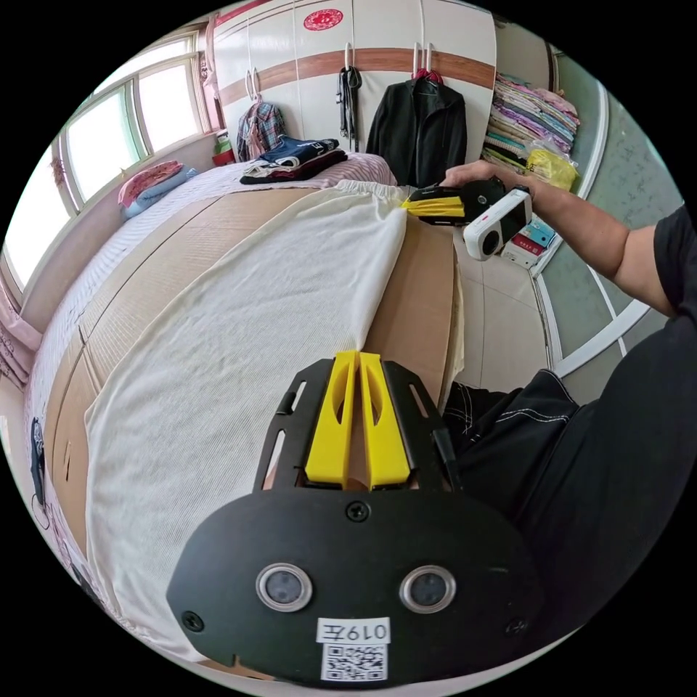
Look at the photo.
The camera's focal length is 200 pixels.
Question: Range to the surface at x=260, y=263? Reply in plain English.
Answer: From the viewpoint of this photo, the surface at x=260, y=263 is 36.8 cm away.

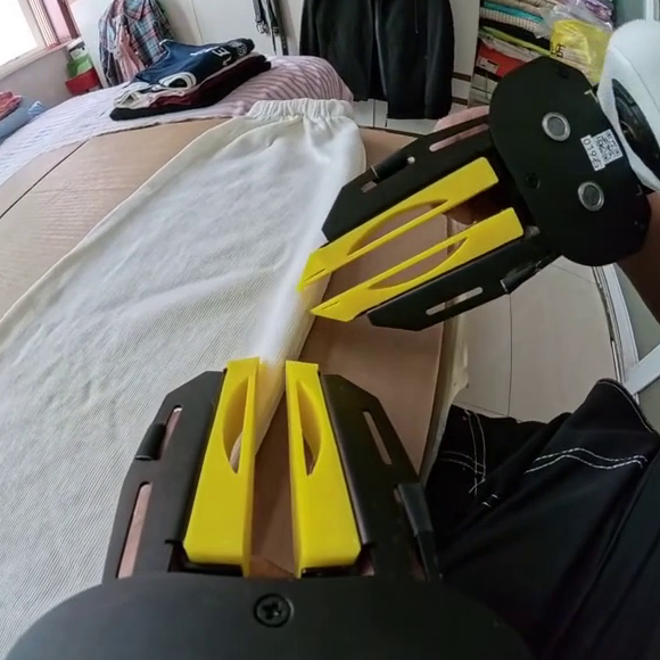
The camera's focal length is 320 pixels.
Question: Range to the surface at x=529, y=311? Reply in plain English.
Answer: From the viewpoint of this photo, the surface at x=529, y=311 is 144.3 cm away.

